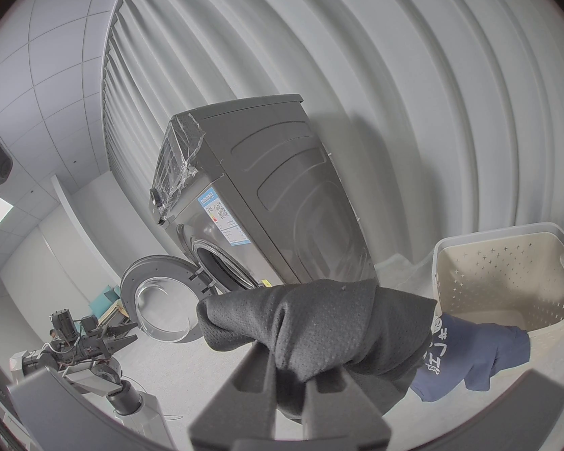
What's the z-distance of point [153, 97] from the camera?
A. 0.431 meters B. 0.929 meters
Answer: B. 0.929 meters
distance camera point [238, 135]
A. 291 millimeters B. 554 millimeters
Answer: A. 291 millimeters
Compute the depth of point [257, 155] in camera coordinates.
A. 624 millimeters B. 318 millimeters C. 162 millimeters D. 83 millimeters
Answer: B. 318 millimeters
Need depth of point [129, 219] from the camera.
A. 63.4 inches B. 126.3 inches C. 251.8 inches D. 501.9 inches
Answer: B. 126.3 inches
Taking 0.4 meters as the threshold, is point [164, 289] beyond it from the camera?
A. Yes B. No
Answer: A. Yes
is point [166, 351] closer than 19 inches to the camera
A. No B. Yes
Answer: A. No
